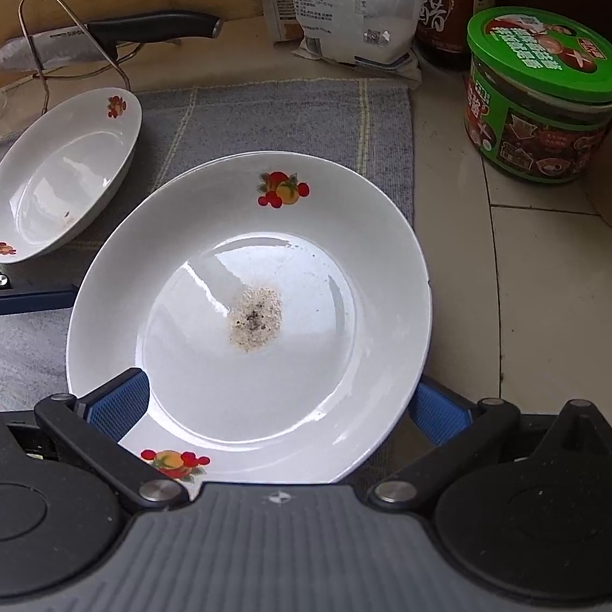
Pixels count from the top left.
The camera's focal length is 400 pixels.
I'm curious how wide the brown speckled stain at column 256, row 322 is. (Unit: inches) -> 1.0 inches
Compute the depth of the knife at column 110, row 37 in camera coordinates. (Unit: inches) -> 11.1 inches
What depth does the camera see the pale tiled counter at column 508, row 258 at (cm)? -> 19.5 centimetres
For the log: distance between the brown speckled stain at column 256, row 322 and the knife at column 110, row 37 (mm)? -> 288 millimetres
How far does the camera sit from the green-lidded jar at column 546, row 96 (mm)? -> 150 millimetres
